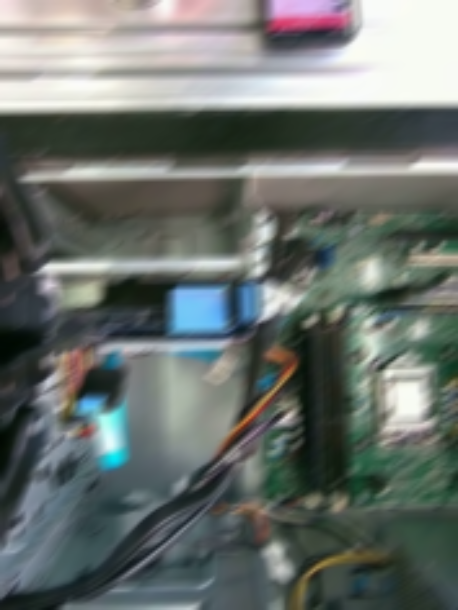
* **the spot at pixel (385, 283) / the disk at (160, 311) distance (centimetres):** 22
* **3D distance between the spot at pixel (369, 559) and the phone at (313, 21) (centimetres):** 45
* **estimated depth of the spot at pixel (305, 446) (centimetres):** 31
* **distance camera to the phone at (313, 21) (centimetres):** 32
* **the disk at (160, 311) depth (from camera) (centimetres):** 18
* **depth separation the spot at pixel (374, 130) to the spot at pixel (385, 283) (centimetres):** 16
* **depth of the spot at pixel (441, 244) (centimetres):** 31
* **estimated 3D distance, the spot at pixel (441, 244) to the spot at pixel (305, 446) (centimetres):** 20
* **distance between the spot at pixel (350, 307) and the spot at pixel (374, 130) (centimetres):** 18
